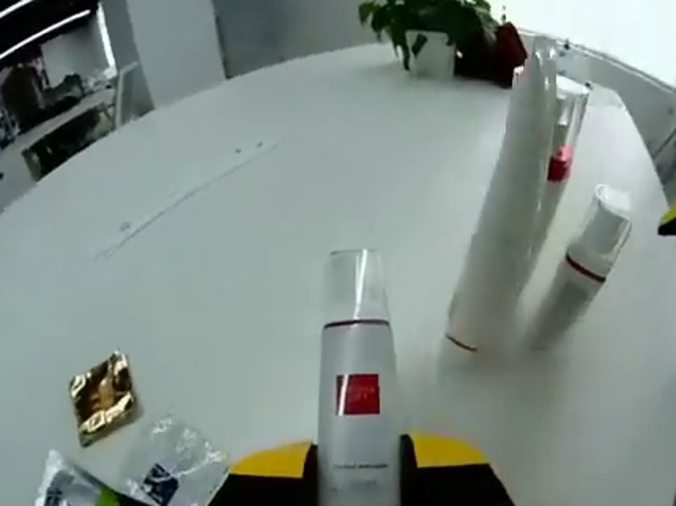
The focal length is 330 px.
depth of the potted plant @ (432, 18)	59 centimeters.
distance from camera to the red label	11 centimeters.
